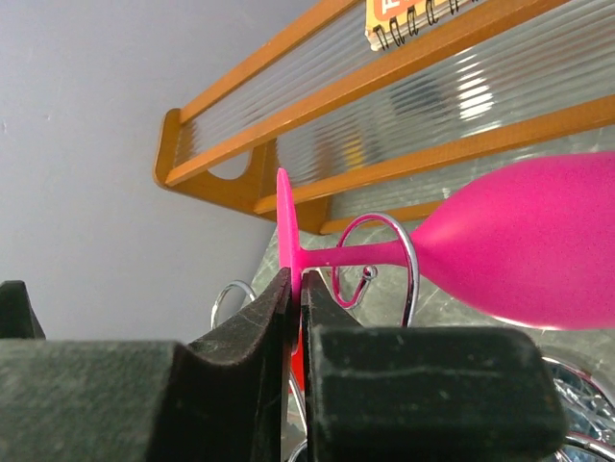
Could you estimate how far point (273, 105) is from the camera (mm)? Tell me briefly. In camera coordinates, point (273, 105) has a depth of 338mm.
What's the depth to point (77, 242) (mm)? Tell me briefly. Along the camera's viewing axis, point (77, 242) is 597mm out.
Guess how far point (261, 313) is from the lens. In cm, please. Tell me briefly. The camera is separated from point (261, 313) by 9.5cm.
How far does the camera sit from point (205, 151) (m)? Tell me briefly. The z-distance from the camera to point (205, 151) is 0.408m.
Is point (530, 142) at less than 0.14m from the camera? no
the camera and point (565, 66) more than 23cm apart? yes
